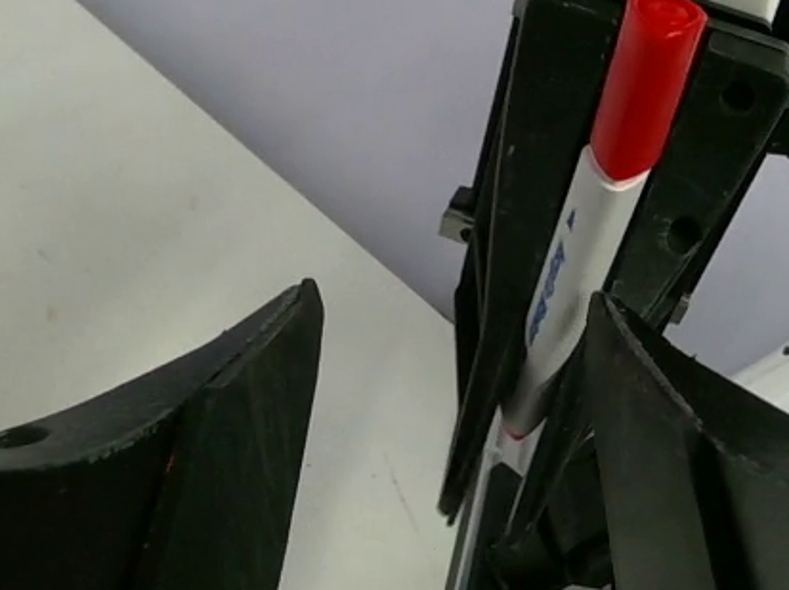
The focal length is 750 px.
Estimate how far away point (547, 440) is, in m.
0.170
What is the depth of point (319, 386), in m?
0.604
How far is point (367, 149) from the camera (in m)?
0.792
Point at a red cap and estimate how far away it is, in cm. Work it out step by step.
Pixel: (663, 29)
Endpoints: (608, 77), (680, 97)
Size in the image = √((680 − 608)² + (97 − 77)²) = 75 px
Physical size ≈ 1.2 cm
Distance = focal length × physical size ÷ size in the image = 750 × 1.2 ÷ 75 = 12.0 cm
